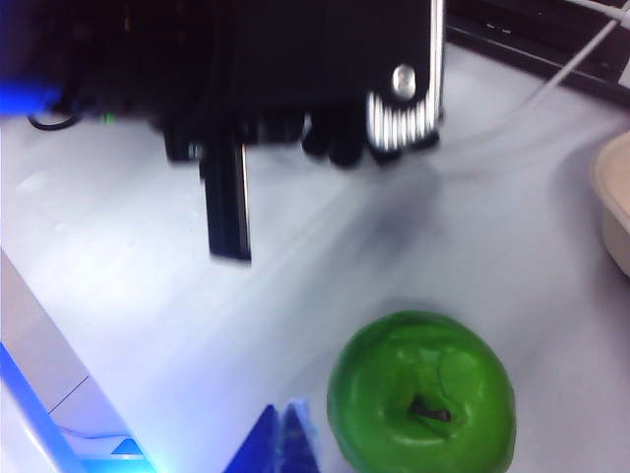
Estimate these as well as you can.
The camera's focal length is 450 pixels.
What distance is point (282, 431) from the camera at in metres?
Point (282, 431) sits about 0.084 metres away.
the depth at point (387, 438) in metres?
0.176 metres from the camera.
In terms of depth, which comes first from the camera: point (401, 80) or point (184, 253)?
Point (401, 80) is closest.
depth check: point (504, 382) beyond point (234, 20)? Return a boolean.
true
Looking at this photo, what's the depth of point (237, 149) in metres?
Estimated at 0.178 metres.
